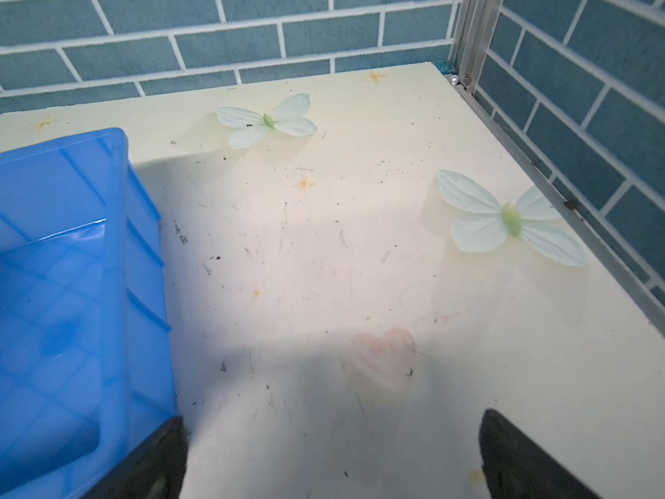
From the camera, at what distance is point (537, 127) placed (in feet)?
1.071

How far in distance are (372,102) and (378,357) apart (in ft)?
0.885

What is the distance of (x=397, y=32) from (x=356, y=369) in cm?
40.2

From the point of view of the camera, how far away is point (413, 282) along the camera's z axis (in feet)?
0.633

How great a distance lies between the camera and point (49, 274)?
196 mm

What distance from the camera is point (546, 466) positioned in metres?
0.069

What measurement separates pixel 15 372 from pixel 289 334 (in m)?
0.152

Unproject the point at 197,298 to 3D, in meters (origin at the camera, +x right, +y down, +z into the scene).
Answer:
(-0.087, 0.030, 0.187)

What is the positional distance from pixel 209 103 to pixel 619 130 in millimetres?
390

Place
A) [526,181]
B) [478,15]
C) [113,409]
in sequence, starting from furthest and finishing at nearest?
[478,15] > [526,181] > [113,409]

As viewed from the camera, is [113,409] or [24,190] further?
[24,190]

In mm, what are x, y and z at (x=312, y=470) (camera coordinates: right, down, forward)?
(-9, 95, 132)

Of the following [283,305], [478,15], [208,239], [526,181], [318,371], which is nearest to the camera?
[318,371]

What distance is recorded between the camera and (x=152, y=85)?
37.8cm

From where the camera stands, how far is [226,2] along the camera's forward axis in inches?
13.11

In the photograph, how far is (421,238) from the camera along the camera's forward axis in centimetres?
21.6

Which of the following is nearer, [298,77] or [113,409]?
[113,409]

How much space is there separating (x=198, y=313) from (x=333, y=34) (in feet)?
1.177

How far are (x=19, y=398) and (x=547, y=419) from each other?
0.888 ft

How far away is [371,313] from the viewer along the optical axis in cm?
18.0

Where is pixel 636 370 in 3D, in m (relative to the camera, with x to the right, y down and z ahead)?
(0.162, 0.061, 0.158)

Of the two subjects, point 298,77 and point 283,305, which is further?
point 298,77

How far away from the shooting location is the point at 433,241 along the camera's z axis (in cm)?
21.4
